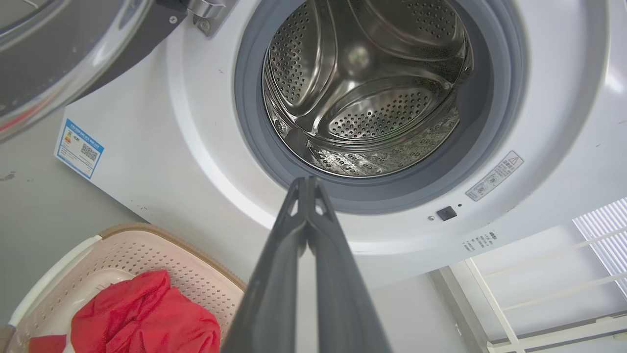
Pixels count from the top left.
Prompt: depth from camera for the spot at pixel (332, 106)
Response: I'd estimate 70.9 cm.

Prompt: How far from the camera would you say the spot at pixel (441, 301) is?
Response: Roughly 142.9 cm from the viewpoint.

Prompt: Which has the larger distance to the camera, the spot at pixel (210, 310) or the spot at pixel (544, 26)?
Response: It would be the spot at pixel (210, 310).

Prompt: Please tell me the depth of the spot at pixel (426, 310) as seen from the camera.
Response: Around 123.5 cm.

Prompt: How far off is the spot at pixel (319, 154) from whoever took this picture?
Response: The camera is 72.4 cm from the spot at pixel (319, 154).

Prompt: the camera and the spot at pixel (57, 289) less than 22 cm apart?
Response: no

